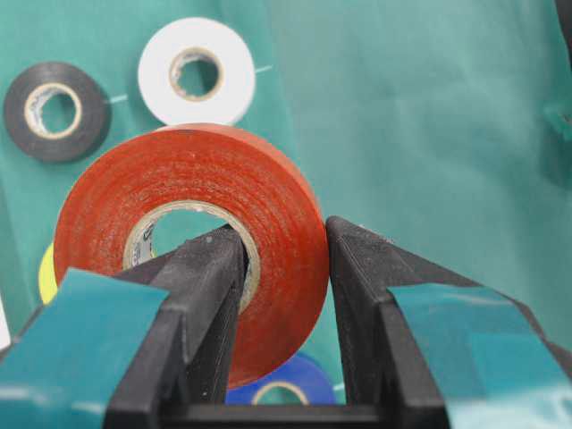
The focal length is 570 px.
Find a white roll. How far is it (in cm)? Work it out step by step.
Pixel: (185, 40)
Opposite edges: (138, 71), (254, 71)
Apparent size = 254 - 138 = 116 px
Physical size ~ 7.8 cm
Depth = focal length * physical size / apparent size = 570 * 7.8 / 116 = 38.3 cm
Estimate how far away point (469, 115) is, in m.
0.411
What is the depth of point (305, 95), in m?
0.407
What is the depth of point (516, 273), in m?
0.113
